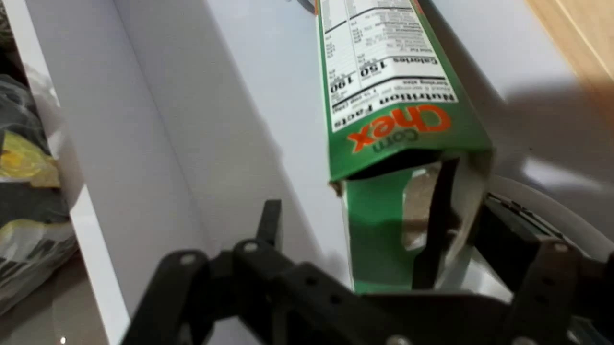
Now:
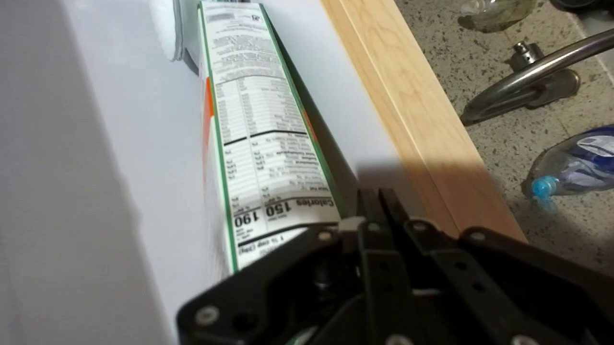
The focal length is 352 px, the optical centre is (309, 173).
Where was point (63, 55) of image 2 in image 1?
[199, 18]
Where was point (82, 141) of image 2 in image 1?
[225, 91]
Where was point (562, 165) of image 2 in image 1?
out of view
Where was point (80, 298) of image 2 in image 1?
[245, 219]
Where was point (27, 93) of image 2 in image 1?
[180, 56]
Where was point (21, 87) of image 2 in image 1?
[175, 52]
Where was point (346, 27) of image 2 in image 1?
out of view
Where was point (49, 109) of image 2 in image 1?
[197, 67]
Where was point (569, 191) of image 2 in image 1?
out of view
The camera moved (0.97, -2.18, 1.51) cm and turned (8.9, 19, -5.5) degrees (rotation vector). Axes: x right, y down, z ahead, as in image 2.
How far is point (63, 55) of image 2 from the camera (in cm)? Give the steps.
Same point in image 1: (199, 18)
Lens distortion: small
With the camera's turn undone = (199, 18) rotated by (-8.9, -19, 5.5) degrees = (78, 43)
Parallax in x = 78 - 63 = 15 px
Pixels from centre = 78 - 309 = -231 px
Depth = (focal length * move right - pixels from centre * move ahead) / parallax = (352 * 0.97 - (-231) * 1.51) / 15 = (341.44 - (-348.81)) / 15 = 690.25 / 15 = 46.0 cm
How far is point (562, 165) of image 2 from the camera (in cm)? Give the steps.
Same point in image 1: out of view, so can't triangulate
Depth: about 58.3 cm
